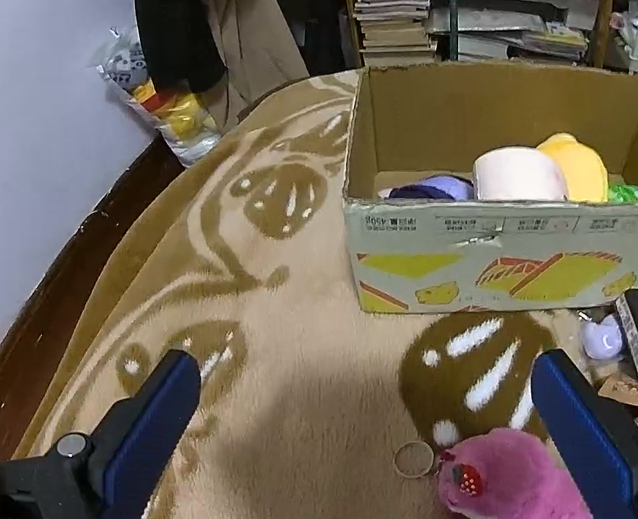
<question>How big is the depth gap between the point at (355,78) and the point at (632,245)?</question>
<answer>14 in</answer>
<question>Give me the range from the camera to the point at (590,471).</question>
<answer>3 in</answer>
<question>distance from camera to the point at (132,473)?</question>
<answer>3 in</answer>
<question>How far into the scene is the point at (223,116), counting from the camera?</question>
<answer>44 in</answer>
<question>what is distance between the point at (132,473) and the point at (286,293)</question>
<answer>10 in</answer>
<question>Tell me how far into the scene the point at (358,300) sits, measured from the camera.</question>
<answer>12 in</answer>
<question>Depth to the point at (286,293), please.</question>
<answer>13 in</answer>
